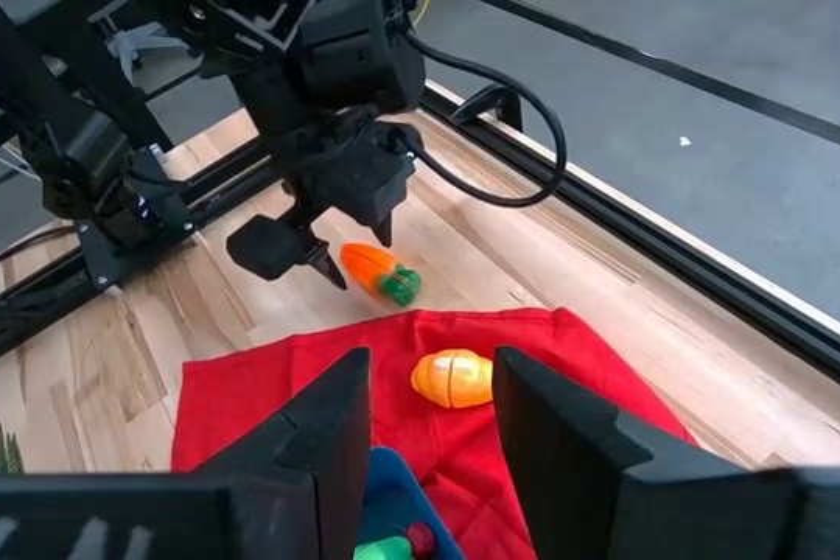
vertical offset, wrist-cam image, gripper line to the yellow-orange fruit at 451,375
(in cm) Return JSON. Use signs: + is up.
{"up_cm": -14.2}
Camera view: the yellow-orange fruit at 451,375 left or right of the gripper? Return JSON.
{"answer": "right"}
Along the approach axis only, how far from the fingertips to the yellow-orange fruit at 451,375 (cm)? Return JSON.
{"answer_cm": 23.2}
